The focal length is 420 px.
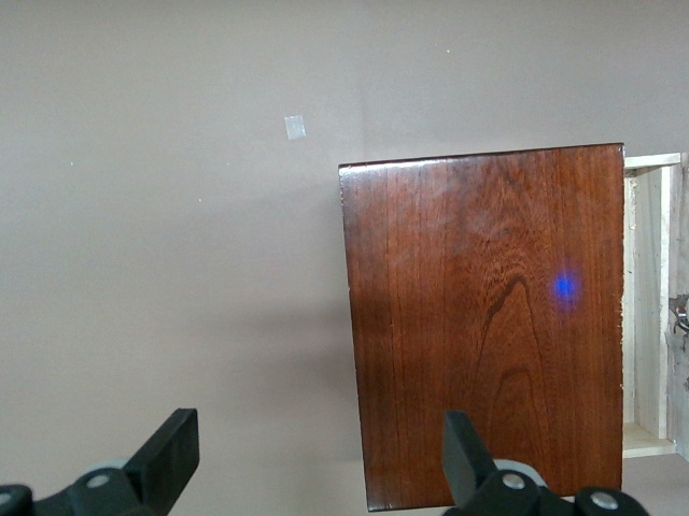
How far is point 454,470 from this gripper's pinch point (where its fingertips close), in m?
0.055

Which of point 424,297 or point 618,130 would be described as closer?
point 424,297

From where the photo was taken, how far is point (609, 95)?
0.563 meters

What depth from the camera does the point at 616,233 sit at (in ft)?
1.247

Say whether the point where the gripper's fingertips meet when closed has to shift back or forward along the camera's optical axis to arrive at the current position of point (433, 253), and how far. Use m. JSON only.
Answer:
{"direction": "forward", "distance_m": 0.217}

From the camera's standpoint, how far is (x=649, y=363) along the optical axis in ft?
1.465

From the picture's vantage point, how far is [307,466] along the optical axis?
2.083 ft

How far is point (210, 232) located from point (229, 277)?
0.069 m

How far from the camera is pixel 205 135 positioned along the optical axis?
57.0cm

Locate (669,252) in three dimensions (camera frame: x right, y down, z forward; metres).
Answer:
(0.325, -0.011, 0.419)

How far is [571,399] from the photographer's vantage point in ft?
1.320

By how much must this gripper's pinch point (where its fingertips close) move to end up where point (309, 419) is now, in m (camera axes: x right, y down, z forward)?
(-0.047, 0.174, 0.461)

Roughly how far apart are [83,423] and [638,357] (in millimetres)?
755

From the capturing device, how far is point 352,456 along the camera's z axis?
63.3cm

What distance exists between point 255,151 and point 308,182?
0.084m

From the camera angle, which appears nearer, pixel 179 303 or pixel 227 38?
pixel 227 38

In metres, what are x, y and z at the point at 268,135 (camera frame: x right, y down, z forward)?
(-0.108, -0.174, 0.570)

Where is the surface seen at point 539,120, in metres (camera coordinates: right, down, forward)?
(0.263, -0.194, 0.568)

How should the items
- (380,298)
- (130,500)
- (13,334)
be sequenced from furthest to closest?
(13,334) > (380,298) > (130,500)

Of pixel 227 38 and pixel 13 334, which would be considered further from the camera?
pixel 13 334

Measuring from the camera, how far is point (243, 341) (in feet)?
1.999

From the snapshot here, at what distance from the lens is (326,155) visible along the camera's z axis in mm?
574

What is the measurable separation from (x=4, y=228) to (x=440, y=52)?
0.655 m

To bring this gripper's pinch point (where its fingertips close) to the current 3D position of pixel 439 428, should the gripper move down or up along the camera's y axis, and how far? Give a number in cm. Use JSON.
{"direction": "down", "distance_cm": 10.0}

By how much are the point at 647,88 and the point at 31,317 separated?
926mm

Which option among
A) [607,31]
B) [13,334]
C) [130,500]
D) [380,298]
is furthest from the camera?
[13,334]

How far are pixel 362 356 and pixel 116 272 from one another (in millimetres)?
407
